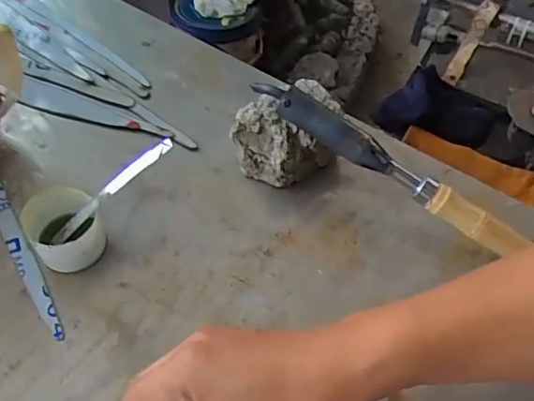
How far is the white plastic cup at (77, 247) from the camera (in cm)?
51.2
